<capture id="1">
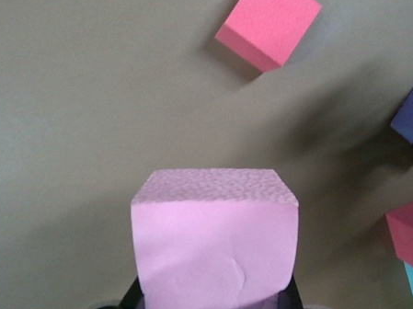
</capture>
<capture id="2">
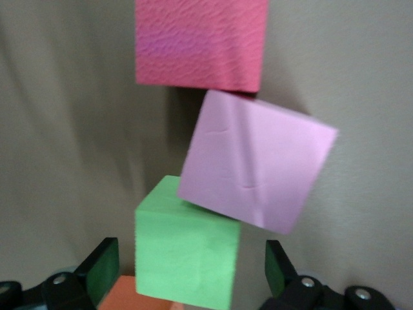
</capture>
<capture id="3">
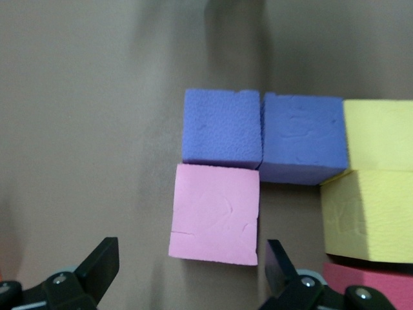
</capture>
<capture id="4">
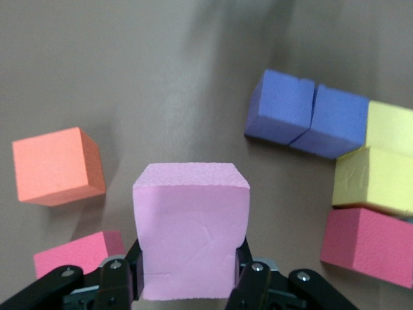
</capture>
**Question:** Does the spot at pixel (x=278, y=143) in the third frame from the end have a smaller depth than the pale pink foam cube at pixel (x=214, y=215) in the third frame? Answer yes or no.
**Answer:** yes

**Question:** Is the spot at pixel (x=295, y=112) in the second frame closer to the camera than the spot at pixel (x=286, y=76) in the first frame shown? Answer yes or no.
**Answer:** yes

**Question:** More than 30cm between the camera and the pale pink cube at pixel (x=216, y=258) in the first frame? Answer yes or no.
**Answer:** no

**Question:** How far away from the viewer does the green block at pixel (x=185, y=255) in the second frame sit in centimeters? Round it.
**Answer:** 14

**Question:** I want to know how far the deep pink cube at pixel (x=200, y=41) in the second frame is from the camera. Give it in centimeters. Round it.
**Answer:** 11

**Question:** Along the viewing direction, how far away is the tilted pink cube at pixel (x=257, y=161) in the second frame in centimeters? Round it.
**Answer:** 12

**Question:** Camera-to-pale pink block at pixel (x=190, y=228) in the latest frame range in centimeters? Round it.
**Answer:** 13

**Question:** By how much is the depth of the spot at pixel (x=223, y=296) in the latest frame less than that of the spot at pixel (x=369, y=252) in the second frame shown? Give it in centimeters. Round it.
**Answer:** 5

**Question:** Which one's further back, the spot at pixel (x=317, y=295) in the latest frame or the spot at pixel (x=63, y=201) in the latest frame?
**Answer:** spot at pixel (x=63, y=201) in the latest frame

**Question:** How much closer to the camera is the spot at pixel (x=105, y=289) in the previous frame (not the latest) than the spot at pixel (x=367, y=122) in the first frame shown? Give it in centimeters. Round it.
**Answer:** 24

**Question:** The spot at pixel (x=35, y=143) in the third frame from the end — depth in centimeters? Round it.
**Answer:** 21

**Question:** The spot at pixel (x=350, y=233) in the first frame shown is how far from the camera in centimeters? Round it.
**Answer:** 39

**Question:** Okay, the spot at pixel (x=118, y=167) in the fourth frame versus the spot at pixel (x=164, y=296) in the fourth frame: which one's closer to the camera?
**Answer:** spot at pixel (x=164, y=296) in the fourth frame

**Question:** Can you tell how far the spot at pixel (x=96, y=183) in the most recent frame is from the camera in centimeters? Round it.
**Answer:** 26

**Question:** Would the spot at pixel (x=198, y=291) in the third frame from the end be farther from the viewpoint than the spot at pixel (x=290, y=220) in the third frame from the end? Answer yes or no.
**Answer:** yes

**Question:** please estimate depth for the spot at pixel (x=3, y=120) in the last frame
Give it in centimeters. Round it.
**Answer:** 30

